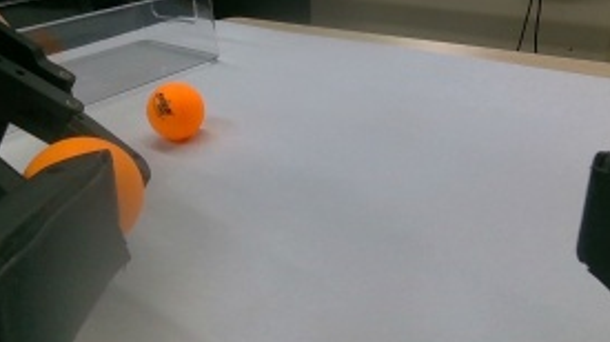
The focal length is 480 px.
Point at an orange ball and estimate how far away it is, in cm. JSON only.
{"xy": [174, 103], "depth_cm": 32.3}
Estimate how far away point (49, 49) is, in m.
0.370
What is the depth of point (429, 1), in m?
1.671
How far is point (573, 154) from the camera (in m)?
0.284
